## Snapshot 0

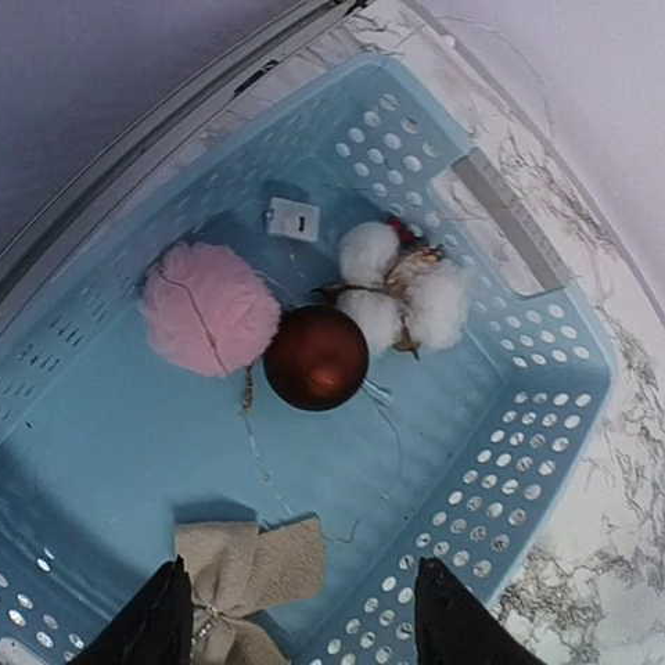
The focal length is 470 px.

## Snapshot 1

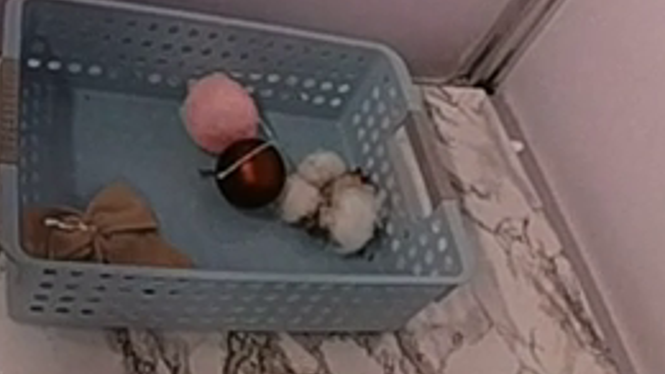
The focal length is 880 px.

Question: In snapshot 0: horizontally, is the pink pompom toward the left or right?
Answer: Left.

